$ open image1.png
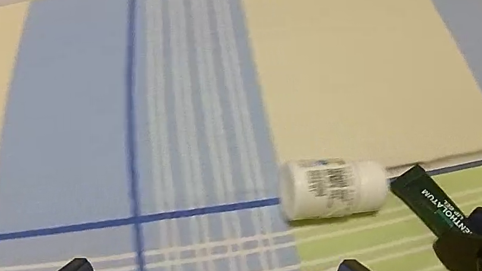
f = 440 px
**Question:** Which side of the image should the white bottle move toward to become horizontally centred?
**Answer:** Left.

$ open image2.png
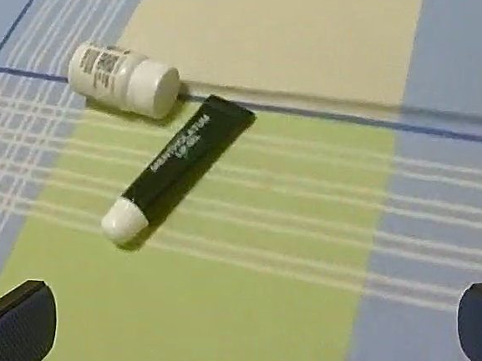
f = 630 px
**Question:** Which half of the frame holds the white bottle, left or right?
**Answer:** Left.

